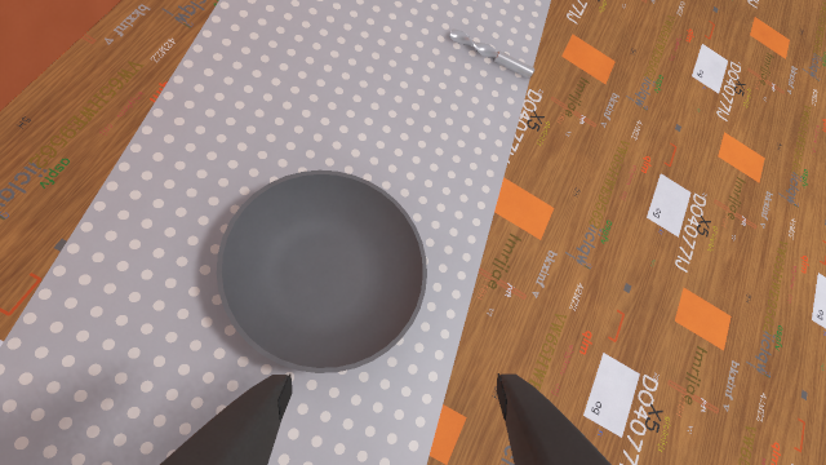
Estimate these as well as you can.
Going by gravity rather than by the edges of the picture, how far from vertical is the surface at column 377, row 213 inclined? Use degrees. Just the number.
41
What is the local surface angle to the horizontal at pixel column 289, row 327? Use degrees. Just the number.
33
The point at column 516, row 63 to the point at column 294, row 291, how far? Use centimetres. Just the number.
27.7
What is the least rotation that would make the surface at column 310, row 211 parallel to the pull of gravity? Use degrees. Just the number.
53
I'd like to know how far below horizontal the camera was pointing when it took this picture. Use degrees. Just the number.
67
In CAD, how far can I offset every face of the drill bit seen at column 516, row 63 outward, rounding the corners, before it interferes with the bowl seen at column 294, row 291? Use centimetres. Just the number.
17.6
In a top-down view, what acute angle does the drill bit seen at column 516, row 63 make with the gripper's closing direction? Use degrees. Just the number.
20
